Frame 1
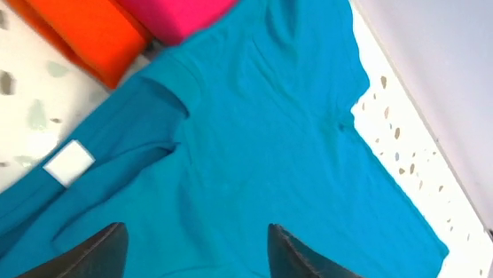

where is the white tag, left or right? left
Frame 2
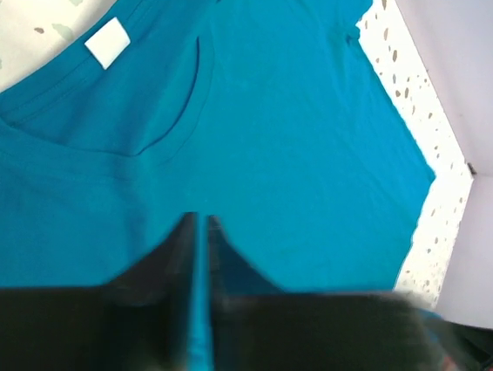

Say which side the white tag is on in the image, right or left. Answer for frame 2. left
